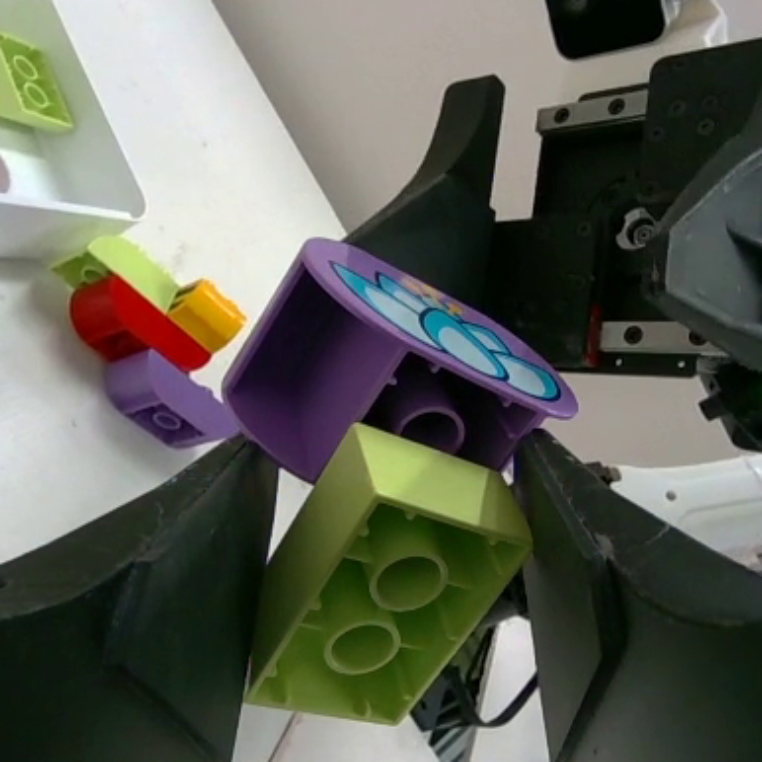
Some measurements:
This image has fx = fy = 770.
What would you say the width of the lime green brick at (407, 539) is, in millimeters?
35 mm or so.
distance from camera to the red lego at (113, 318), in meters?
0.345 m, roughly.
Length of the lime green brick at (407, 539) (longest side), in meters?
I make the lime green brick at (407, 539) about 0.050 m.
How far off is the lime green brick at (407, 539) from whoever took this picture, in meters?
Looks like 0.121 m.
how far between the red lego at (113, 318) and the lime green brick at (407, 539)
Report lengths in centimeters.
Roughly 26.8 cm.
